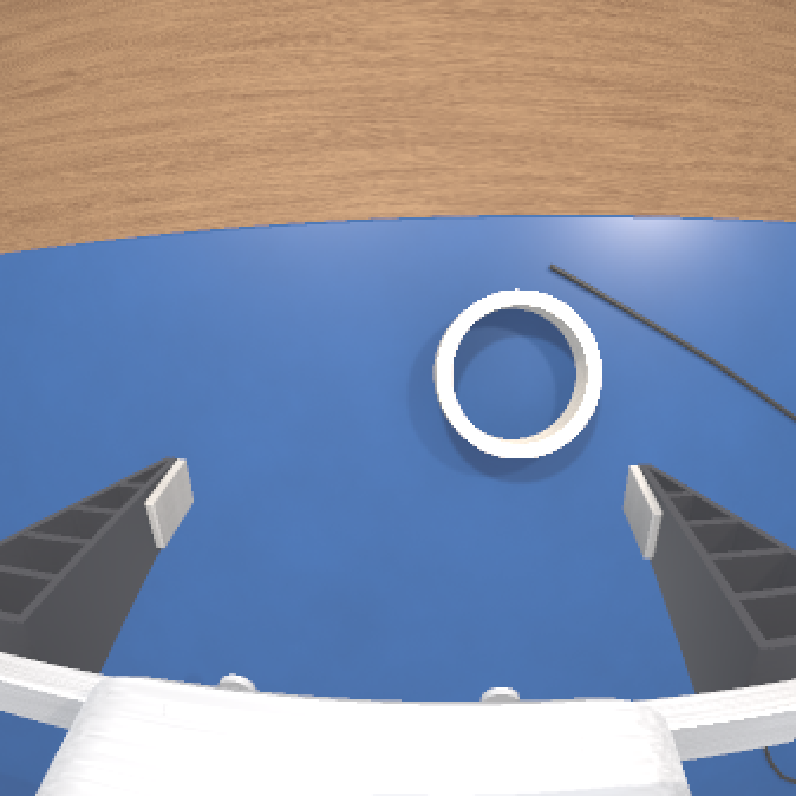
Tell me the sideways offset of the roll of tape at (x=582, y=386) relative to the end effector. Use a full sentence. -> The left/right displacement of the roll of tape relative to the tool tip is 86 mm to the right.
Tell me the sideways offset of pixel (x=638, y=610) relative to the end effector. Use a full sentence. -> The left/right displacement of pixel (x=638, y=610) relative to the tool tip is 132 mm to the right.
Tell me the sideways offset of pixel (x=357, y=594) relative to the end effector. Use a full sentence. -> The left/right displacement of pixel (x=357, y=594) relative to the tool tip is 44 mm to the left.
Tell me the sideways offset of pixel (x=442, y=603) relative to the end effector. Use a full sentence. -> The left/right displacement of pixel (x=442, y=603) relative to the tool tip is 7 mm to the right.
